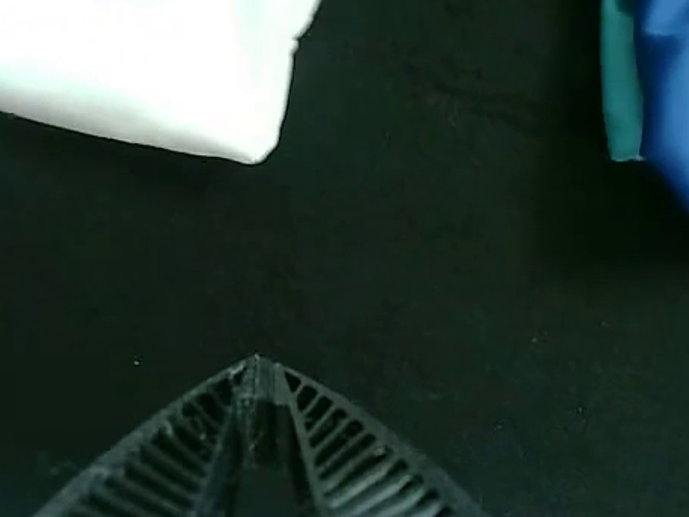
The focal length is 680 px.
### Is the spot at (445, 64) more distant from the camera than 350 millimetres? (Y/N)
N.

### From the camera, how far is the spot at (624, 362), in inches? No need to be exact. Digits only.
10

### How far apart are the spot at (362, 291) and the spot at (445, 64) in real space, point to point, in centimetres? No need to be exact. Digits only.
9

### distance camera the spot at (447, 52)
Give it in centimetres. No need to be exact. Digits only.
26

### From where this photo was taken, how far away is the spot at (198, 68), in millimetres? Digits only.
229

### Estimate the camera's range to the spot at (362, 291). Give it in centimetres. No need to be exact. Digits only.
25

